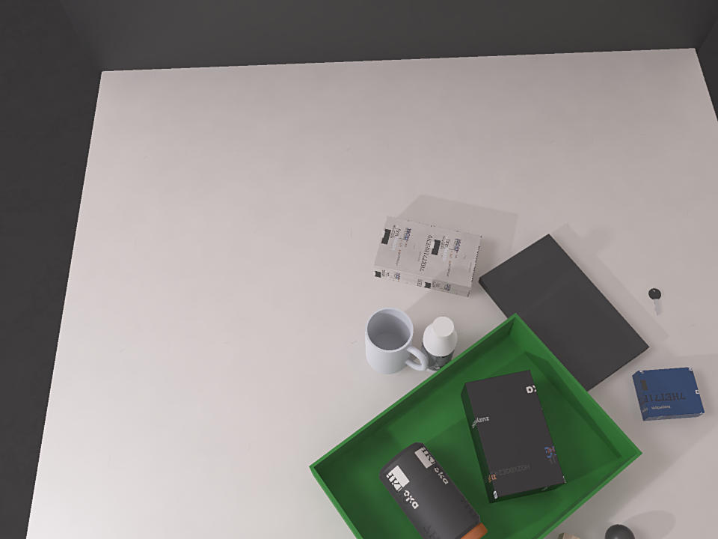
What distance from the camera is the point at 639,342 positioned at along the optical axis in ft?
3.567

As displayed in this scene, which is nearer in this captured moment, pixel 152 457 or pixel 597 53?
pixel 152 457

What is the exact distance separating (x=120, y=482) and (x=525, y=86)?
99.1 cm

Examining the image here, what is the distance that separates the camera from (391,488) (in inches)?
37.86

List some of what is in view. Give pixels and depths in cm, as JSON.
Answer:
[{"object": "box", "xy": [668, 394], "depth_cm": 104.4}]

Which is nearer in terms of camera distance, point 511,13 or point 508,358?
point 508,358

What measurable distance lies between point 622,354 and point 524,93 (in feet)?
1.758

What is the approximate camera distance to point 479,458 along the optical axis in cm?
101.3

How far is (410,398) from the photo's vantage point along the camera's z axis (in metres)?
1.026

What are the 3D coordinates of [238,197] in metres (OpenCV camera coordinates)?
(-0.215, -0.128, 1.239)

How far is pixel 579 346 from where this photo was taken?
108.6 centimetres

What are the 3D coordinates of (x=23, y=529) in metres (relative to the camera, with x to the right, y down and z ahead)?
(-0.844, 0.654, 1.755)

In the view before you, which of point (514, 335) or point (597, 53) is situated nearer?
point (514, 335)

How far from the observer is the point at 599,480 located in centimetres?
101.6

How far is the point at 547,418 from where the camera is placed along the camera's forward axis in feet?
3.463

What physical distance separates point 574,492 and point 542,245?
395 millimetres

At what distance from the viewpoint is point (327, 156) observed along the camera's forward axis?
1273 mm

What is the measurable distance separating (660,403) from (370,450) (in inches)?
17.22
